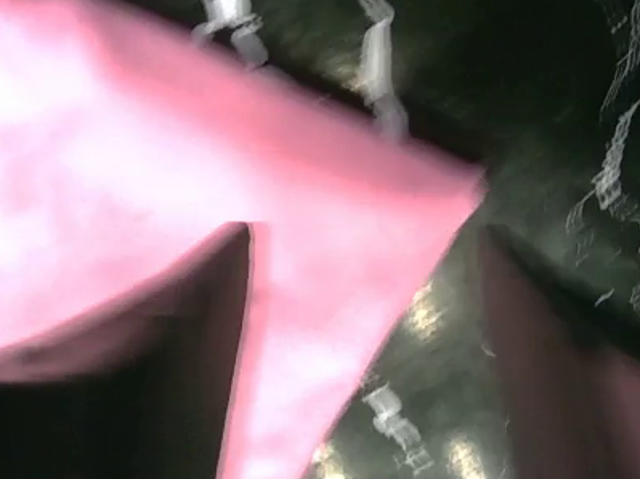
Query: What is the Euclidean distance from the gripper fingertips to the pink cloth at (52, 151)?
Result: About 11.9 cm
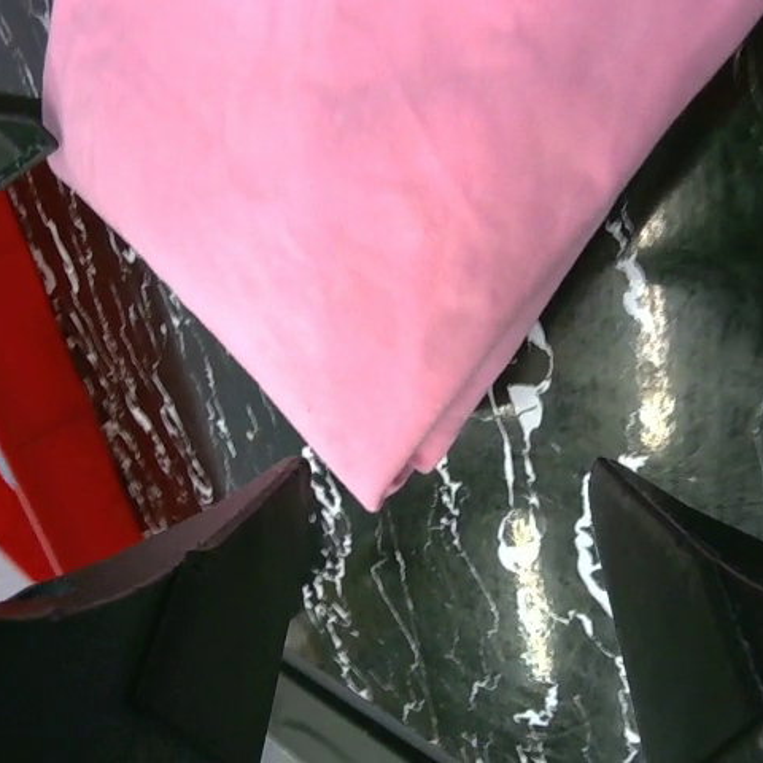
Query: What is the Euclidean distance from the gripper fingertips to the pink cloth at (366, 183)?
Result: About 8.5 cm
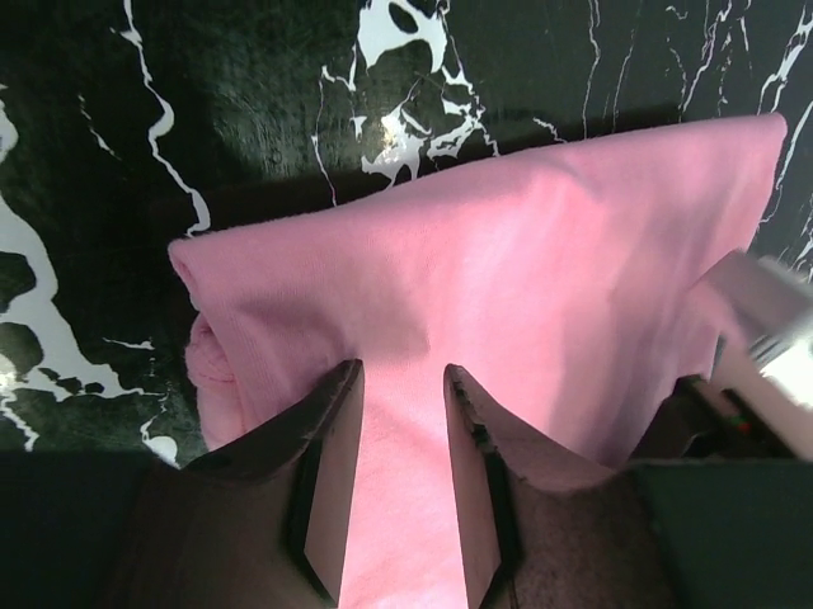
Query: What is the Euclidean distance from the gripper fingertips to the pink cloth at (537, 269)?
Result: About 6.5 cm
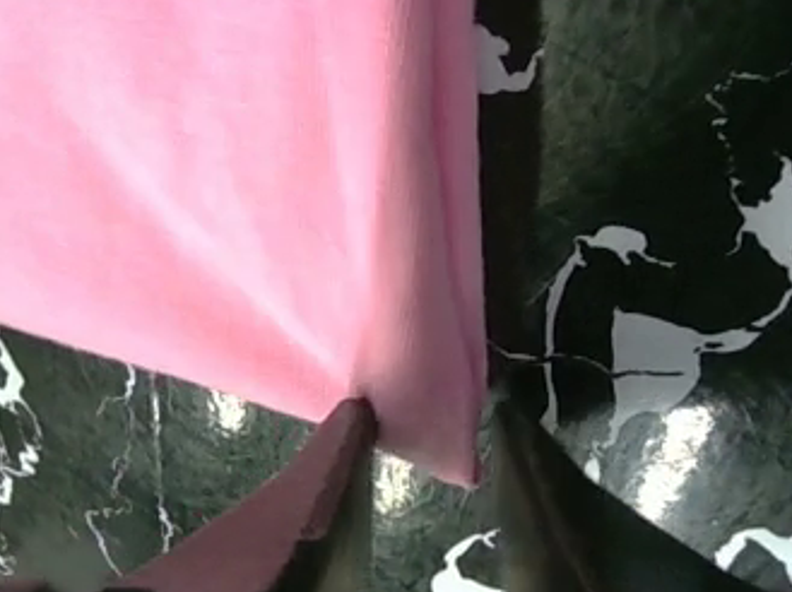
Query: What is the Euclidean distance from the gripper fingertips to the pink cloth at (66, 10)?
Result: About 8.0 cm
